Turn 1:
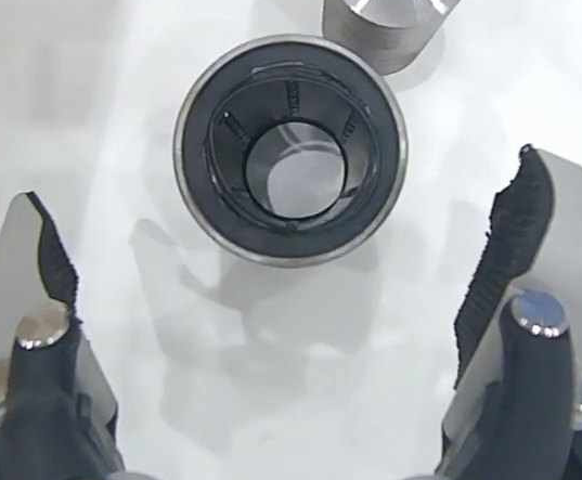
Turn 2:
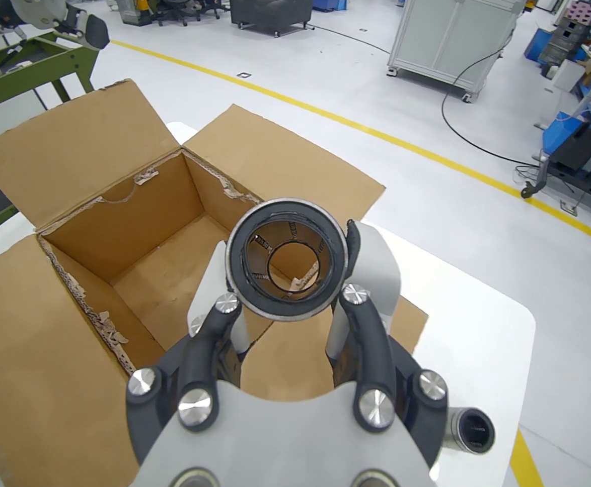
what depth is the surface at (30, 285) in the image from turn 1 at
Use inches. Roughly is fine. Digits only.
4

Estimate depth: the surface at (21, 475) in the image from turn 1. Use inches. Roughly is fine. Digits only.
3

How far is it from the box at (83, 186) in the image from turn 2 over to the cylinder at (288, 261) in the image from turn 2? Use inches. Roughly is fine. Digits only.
12

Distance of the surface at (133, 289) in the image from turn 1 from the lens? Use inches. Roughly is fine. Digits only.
7

